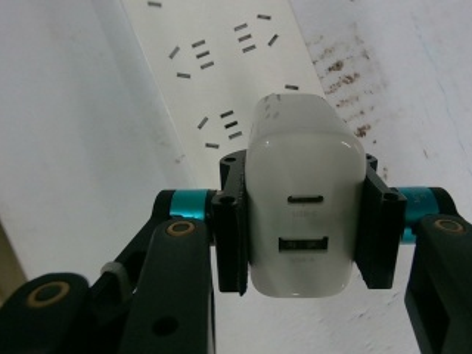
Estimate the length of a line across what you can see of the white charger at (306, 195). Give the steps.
True span ≈ 3.1 cm
Edges: (248, 195), (360, 195)
Span in pixels = 360 − 248 = 112 px
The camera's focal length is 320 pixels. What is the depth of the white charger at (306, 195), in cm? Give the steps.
Distance from the camera = focal length × true span / span in pixels = 320 × 3.1 / 112 = 8.9 cm
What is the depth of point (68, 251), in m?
0.209
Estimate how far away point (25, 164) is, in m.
0.205
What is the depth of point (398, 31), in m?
0.209
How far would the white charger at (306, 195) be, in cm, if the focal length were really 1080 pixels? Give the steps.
Distance from the camera = focal length × true span / span in pixels = 1080 × 3.1 / 112 = 29.9 cm
